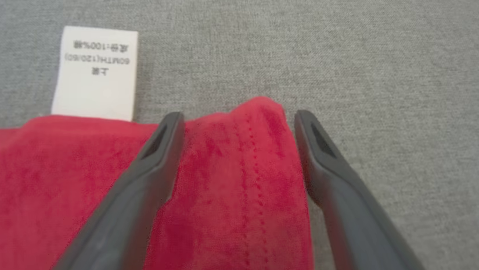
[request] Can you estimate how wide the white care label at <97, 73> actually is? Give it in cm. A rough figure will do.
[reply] approximately 3 cm
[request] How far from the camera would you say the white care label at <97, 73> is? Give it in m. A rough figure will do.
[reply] approximately 0.10 m
